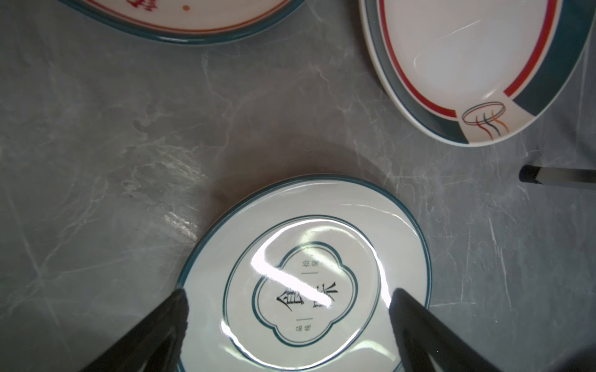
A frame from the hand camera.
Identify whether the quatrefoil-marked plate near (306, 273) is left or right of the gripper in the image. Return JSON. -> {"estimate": "right"}
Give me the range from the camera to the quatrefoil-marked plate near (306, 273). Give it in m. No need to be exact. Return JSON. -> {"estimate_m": 0.17}
